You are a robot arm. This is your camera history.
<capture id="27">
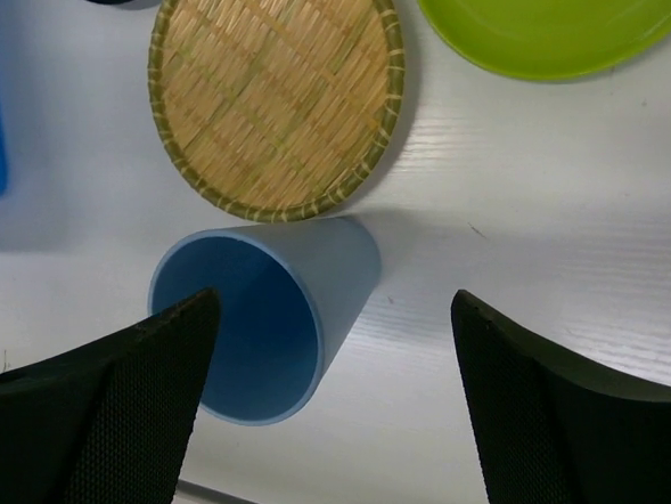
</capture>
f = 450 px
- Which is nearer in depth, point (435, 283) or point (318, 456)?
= point (435, 283)
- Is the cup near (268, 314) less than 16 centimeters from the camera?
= No.
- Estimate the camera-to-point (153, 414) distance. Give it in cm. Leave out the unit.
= 10.3
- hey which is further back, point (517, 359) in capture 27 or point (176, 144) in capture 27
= point (176, 144) in capture 27
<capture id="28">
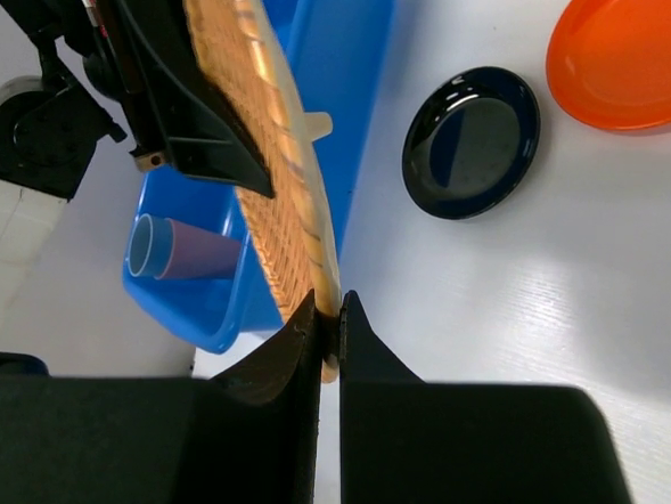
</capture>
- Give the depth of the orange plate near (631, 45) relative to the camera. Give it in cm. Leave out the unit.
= 32.8
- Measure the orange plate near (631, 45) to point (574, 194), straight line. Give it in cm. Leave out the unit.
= 12.0
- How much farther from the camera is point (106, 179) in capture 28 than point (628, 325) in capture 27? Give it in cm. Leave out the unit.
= 48.3
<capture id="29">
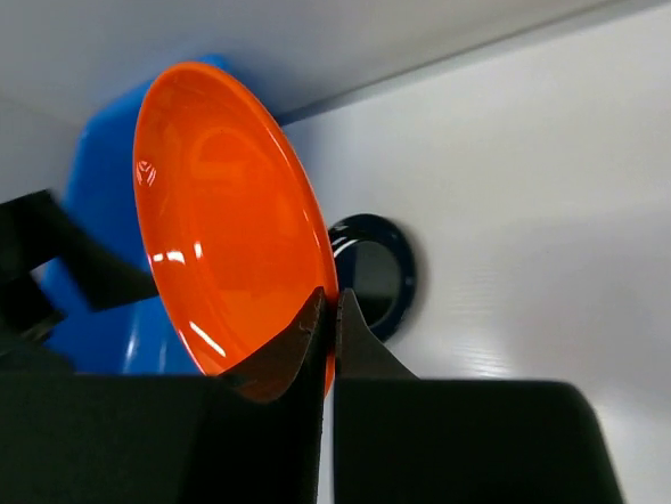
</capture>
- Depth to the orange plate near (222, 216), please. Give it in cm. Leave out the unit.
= 20.5
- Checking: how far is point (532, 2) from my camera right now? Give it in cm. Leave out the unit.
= 40.9
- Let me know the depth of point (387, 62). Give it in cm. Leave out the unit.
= 52.0
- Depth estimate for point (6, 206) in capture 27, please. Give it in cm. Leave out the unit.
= 41.8
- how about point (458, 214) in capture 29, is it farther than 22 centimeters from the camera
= Yes.
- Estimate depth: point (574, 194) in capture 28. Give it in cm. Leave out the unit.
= 35.1
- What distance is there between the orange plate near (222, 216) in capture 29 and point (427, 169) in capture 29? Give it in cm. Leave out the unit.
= 31.0
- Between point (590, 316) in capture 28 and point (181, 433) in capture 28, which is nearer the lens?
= point (181, 433) in capture 28
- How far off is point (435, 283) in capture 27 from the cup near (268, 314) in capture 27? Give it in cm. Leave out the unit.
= 10.5
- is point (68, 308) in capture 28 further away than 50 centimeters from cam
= Yes.
